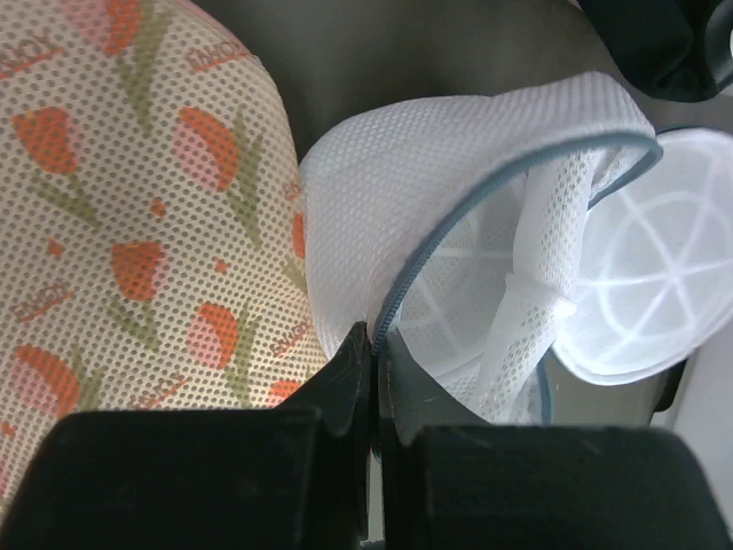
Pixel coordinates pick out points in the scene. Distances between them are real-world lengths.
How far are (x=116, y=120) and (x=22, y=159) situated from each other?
0.032m

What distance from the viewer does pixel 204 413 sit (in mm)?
35

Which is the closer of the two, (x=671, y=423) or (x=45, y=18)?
(x=45, y=18)

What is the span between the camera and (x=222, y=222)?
0.169 m

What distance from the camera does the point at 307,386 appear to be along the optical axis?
9.2 centimetres

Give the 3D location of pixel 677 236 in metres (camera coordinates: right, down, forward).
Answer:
(0.178, -0.023, 0.259)

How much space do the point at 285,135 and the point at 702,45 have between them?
0.474ft

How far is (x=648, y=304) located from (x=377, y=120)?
0.666ft

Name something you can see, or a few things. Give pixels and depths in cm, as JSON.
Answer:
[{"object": "bra", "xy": [126, 207], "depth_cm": 15.8}]

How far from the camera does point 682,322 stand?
0.280 m

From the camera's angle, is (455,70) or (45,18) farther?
(455,70)

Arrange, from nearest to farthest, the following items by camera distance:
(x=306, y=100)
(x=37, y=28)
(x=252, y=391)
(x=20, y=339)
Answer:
(x=37, y=28), (x=20, y=339), (x=252, y=391), (x=306, y=100)

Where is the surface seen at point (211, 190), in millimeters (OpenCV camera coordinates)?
(-60, -32, 166)

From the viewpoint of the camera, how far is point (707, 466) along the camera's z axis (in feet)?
1.226

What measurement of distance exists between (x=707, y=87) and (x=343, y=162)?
0.418 ft

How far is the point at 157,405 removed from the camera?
0.577 feet

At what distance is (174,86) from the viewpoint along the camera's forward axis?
154mm

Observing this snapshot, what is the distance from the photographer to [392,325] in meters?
0.129
